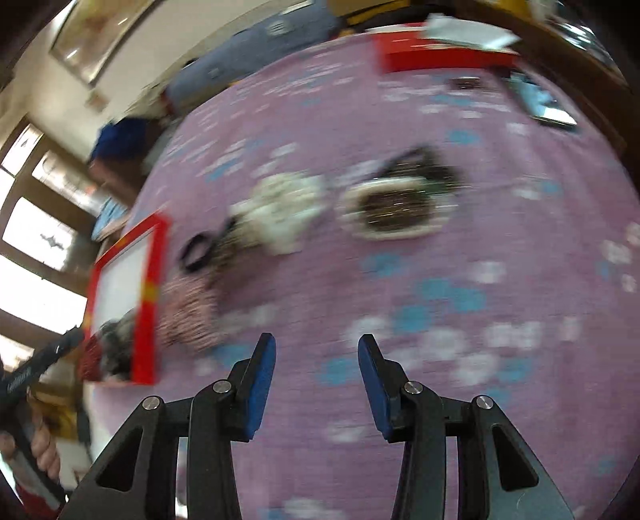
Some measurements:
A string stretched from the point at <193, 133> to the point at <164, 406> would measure 62.3 cm.
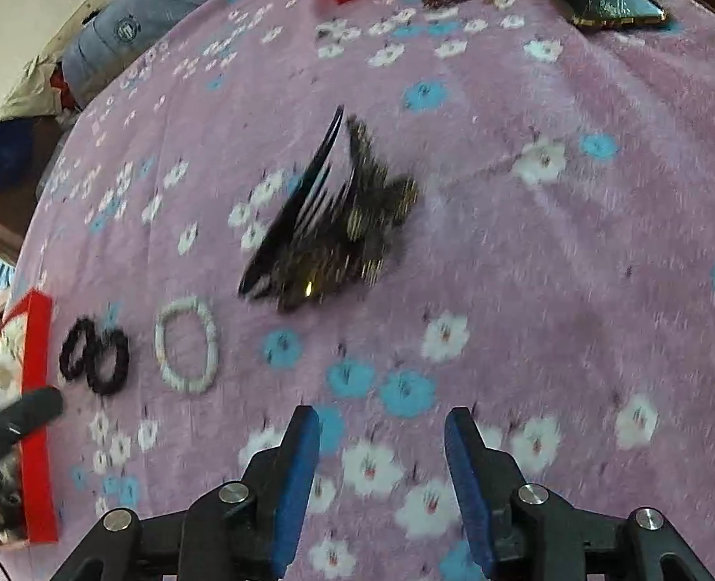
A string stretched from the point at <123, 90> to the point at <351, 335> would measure 63.4 cm.
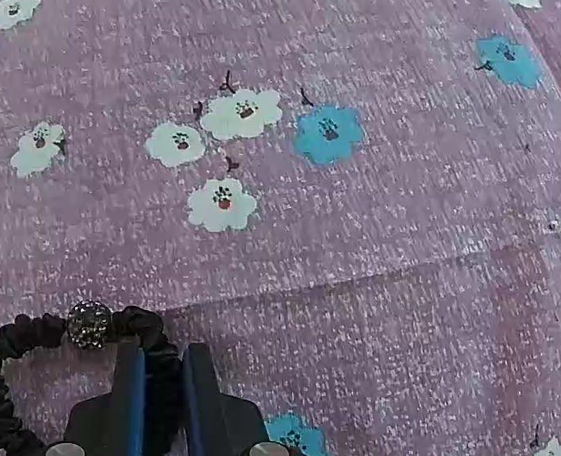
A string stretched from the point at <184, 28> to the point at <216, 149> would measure 5.8 cm.
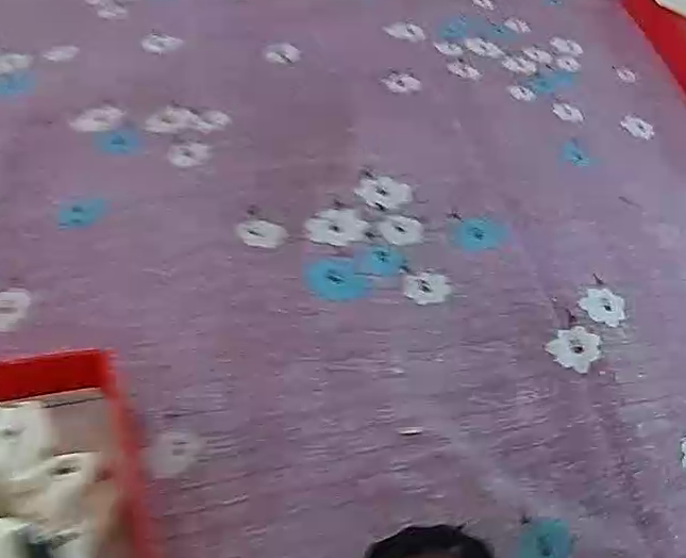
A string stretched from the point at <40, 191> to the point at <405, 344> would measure 19.4 cm.
